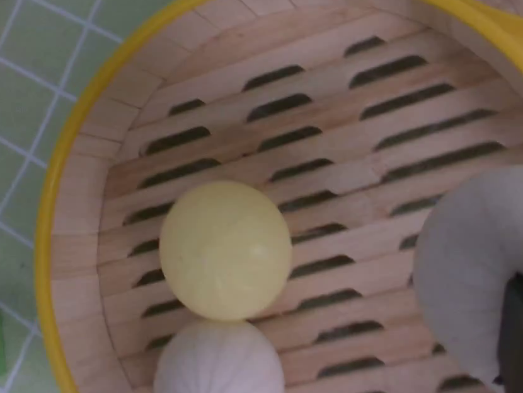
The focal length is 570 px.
Determine whether the yellow bun at (225,240) is wider than 10 cm. Answer yes or no. no
distance camera the yellow bun at (225,240)
Roughly is fine. Looks like 22 cm.
